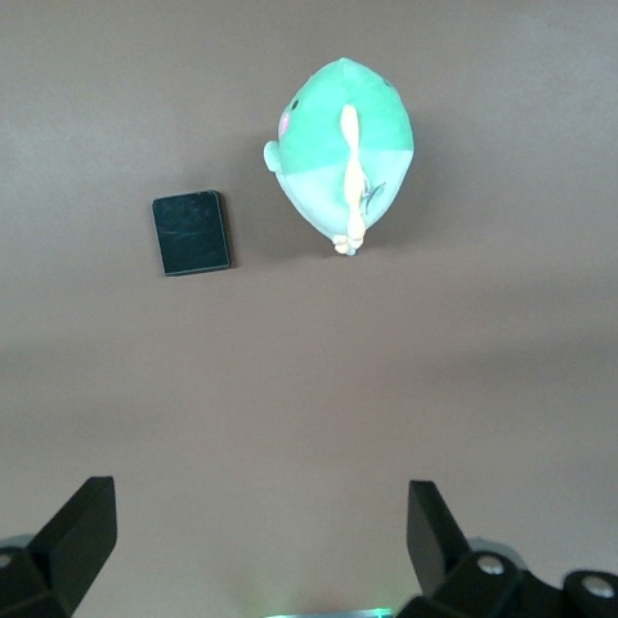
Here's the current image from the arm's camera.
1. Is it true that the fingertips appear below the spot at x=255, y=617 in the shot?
No
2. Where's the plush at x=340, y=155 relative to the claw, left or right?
Right
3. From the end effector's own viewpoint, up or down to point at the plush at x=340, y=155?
Up
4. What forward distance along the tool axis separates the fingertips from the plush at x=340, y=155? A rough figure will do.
Roughly 20 cm
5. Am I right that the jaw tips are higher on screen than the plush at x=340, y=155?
No
